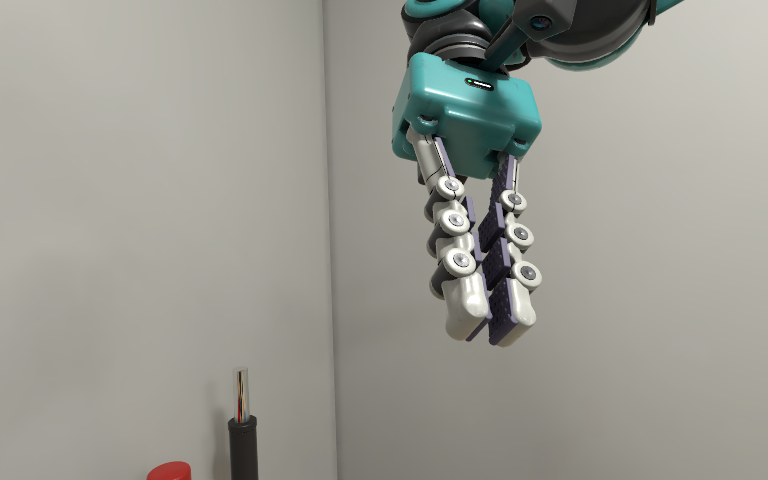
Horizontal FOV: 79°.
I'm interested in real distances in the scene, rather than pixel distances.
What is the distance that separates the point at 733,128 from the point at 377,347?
3.201 feet

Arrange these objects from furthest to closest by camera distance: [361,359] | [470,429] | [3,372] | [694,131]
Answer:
[361,359], [470,429], [694,131], [3,372]

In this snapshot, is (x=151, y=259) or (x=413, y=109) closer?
(x=413, y=109)

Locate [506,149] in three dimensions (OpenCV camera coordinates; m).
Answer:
(0.074, -0.055, 0.282)

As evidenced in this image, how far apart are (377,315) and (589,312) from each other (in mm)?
547

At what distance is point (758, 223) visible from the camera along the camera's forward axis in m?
0.944

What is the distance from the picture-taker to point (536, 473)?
3.790 feet

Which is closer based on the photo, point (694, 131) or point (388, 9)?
point (694, 131)

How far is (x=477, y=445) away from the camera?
1.212 m

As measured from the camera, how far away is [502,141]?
0.906 feet

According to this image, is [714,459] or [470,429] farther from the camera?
[470,429]

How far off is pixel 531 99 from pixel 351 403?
1.224m

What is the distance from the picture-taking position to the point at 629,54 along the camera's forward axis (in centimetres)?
101.7

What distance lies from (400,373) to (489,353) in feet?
0.851

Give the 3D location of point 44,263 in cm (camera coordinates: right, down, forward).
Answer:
(-47.1, 3.3, 64.3)

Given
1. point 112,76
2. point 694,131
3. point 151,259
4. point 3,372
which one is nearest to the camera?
point 3,372

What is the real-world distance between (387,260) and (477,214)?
27.9 centimetres

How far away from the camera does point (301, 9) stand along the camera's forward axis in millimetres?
1218

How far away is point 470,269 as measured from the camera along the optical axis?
20.7 centimetres

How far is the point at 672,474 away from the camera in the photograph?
3.395ft

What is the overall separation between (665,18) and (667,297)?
598 millimetres

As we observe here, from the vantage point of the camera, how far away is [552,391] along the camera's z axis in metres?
1.127

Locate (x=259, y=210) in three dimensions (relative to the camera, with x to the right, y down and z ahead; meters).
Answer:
(-0.285, -0.068, 1.063)
